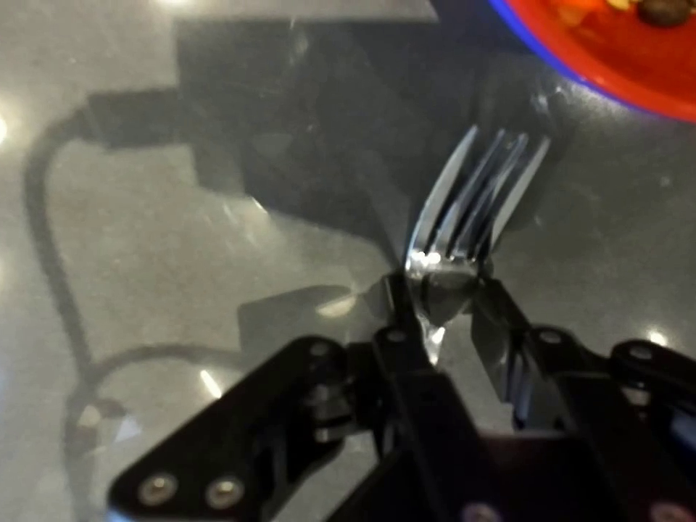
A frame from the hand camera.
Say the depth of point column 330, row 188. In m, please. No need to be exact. about 0.16 m
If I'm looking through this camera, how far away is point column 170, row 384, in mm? about 189 mm
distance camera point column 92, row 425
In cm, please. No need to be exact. about 20 cm
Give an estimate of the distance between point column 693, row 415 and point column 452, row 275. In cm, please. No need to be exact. about 8 cm
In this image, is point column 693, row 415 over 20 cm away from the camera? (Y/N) N
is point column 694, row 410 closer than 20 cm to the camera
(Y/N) Y
